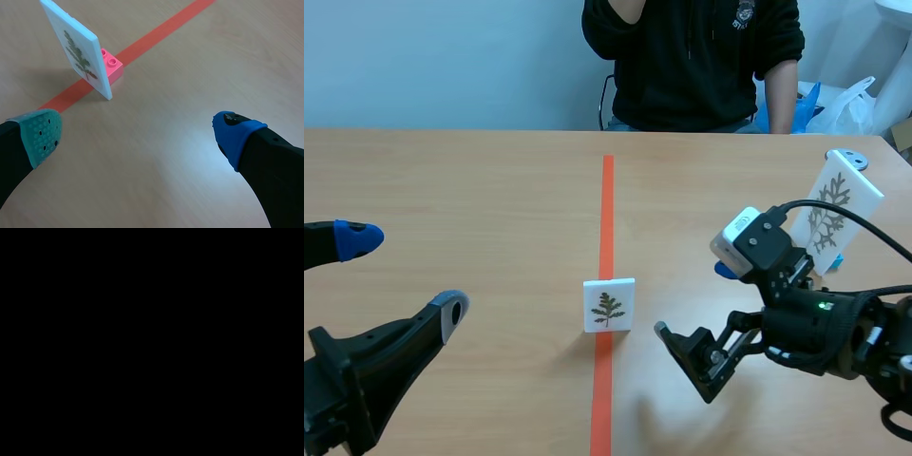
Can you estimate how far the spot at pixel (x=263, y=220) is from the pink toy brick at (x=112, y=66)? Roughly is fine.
Straight line: 23 centimeters.
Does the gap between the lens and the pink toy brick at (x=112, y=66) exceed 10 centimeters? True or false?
true
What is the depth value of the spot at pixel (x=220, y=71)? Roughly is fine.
I'd estimate 24 centimeters.
